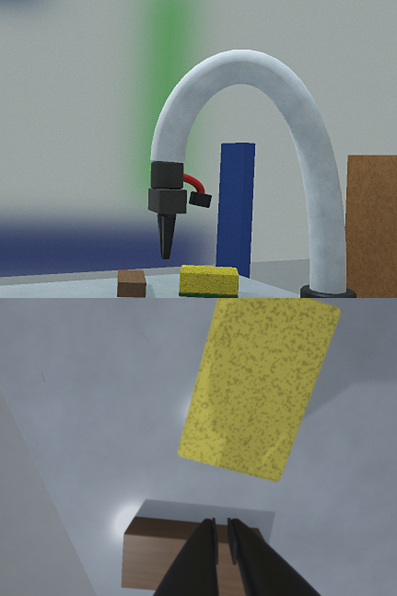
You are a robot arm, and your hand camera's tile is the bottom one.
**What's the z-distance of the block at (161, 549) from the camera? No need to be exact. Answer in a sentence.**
The distance between the lens and the block at (161, 549) is 132 millimeters.

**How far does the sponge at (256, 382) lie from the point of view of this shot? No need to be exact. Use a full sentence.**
The camera's distance to the sponge at (256, 382) comes out to 97 millimeters.

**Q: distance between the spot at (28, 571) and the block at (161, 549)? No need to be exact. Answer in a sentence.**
Measured point to point, the spot at (28, 571) and the block at (161, 549) are 1621 millimeters apart.

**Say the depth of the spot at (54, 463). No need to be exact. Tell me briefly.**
The depth of the spot at (54, 463) is 146 millimeters.

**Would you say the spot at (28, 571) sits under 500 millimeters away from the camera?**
no

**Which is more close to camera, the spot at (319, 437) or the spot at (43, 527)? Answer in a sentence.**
Comparing the spot at (319, 437) and the spot at (43, 527), the smaller distance from the camera belongs to the spot at (319, 437).

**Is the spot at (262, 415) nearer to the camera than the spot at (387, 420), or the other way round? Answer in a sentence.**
Looking at the spot at (387, 420) and the spot at (262, 415), the camera sits closer to the spot at (262, 415).

